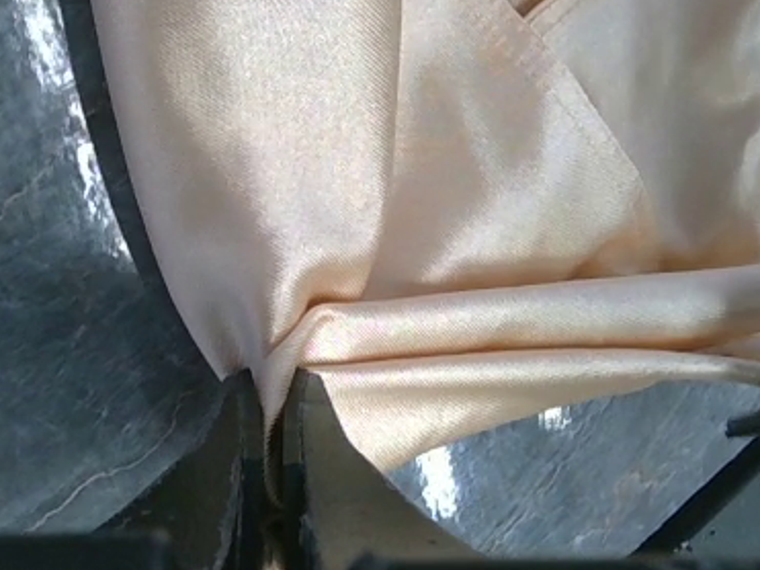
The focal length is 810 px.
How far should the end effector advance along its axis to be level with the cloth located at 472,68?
5.6cm
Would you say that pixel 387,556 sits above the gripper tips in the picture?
no
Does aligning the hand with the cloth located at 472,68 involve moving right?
yes
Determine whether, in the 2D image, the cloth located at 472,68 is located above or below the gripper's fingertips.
above
